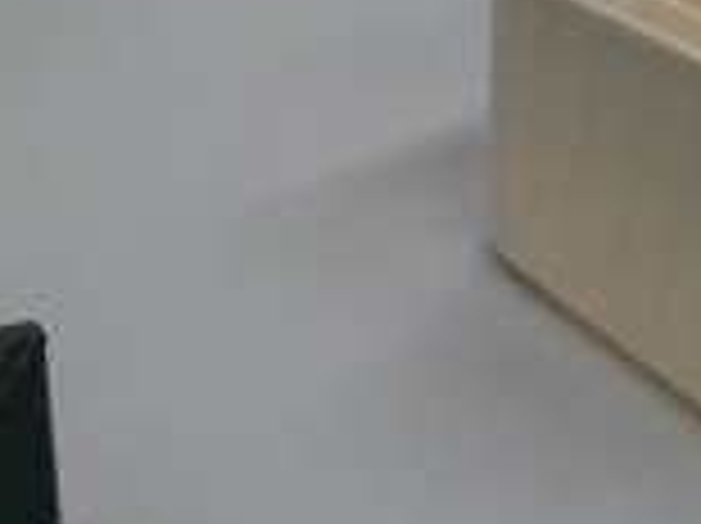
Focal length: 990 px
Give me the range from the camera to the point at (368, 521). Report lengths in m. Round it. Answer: 0.22 m.
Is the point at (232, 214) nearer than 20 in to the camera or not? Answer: Yes.
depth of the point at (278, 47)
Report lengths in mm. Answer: 387 mm.
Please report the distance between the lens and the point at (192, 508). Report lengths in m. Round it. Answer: 0.22 m.
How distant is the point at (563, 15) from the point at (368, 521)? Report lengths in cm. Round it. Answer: 12 cm.
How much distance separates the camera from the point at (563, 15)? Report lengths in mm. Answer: 216 mm.
